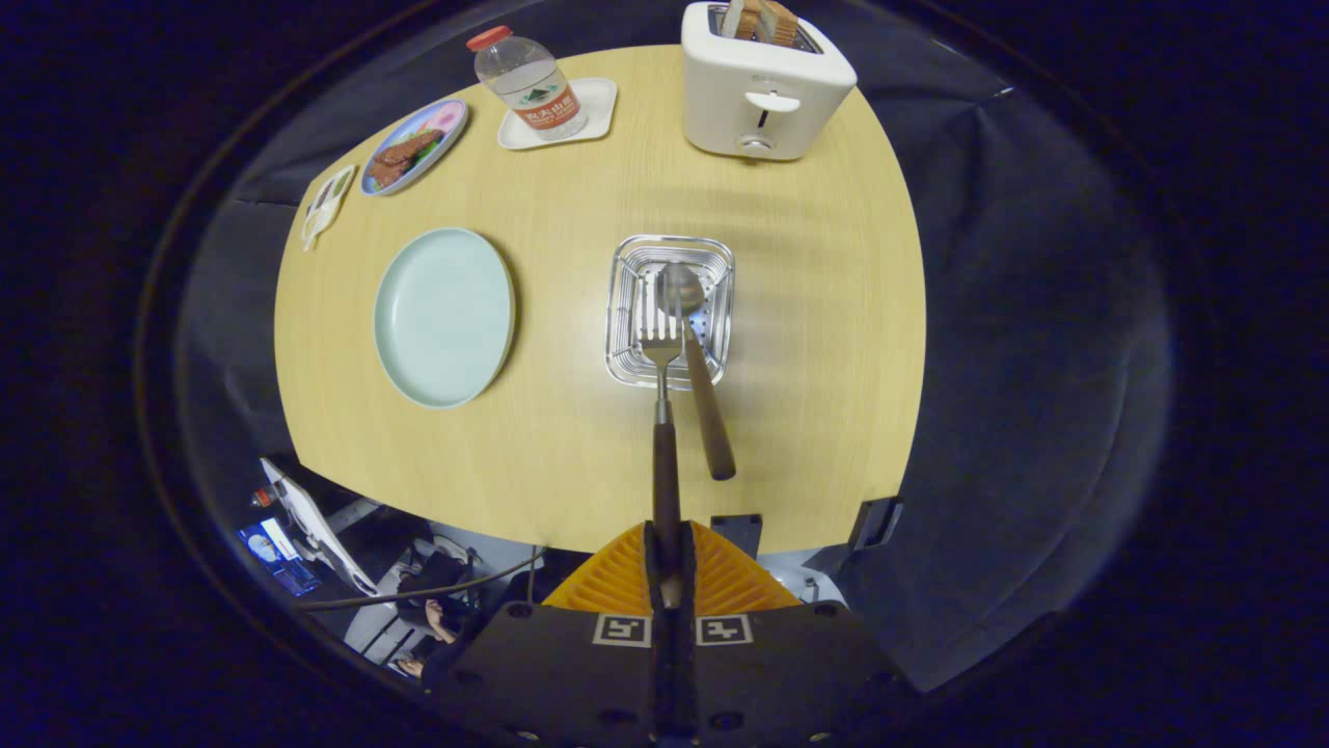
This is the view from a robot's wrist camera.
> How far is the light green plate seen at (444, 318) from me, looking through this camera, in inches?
Roughly 11.6 inches.
